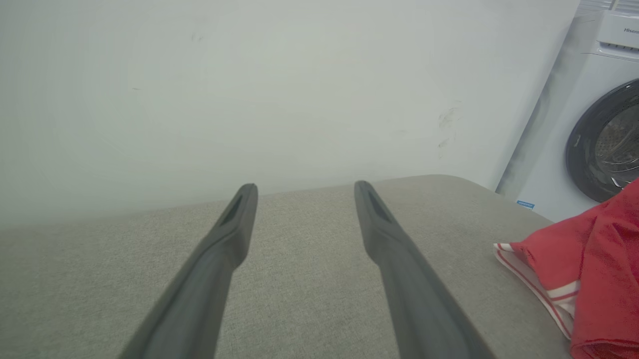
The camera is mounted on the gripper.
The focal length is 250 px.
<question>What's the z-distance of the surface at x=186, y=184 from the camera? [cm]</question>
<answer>approximately 54.1 centimetres</answer>
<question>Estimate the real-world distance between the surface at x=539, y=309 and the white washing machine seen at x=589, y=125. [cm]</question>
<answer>approximately 101.6 centimetres</answer>
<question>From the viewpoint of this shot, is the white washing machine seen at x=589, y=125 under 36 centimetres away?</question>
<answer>no</answer>
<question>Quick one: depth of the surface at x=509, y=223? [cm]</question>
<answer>approximately 43.1 centimetres</answer>
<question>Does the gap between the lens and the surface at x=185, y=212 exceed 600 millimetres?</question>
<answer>no</answer>
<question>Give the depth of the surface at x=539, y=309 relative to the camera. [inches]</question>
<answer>approximately 10.4 inches</answer>
